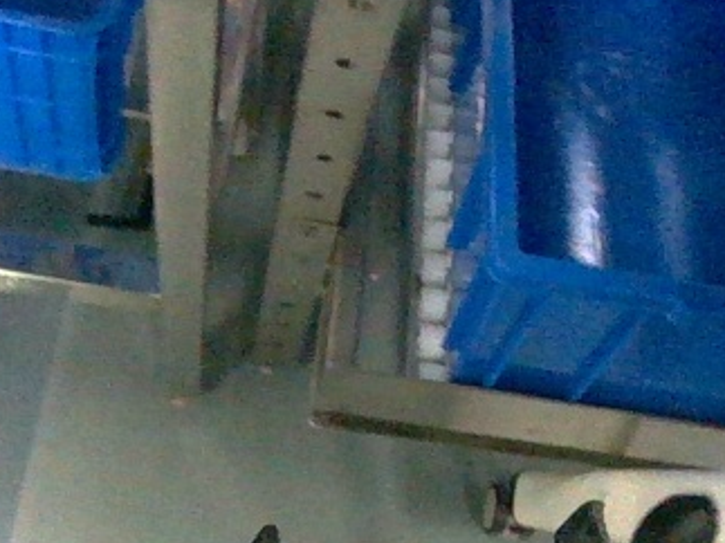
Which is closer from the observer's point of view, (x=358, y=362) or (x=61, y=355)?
(x=358, y=362)

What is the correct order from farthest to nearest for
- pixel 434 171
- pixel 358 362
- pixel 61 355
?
pixel 61 355, pixel 434 171, pixel 358 362

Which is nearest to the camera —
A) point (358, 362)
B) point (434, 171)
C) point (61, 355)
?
point (358, 362)

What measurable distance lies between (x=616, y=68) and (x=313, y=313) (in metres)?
0.388

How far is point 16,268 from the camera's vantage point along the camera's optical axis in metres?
0.748

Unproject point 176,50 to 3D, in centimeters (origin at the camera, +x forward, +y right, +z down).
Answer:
(48.6, -9.9, -11.7)

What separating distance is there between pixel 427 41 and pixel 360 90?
37.0 centimetres

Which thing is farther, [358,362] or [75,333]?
[75,333]

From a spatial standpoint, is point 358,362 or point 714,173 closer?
point 358,362

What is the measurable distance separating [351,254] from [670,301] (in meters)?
0.267

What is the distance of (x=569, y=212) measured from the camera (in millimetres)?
810

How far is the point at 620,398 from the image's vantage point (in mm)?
676

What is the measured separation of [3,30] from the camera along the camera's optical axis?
26.43 inches

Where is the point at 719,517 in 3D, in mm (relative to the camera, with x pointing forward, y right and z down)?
(533, 214, 148)

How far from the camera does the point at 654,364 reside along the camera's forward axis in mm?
630

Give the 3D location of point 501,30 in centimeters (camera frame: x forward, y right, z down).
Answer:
(67.3, 10.1, -17.5)

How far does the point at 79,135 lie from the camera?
0.757m

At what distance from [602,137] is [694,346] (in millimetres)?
317

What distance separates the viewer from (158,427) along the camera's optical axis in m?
0.945

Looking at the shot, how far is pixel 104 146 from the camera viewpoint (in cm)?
77.9

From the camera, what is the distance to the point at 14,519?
0.872 meters

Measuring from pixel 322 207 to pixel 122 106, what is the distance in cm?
22.5

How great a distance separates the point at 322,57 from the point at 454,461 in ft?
1.909
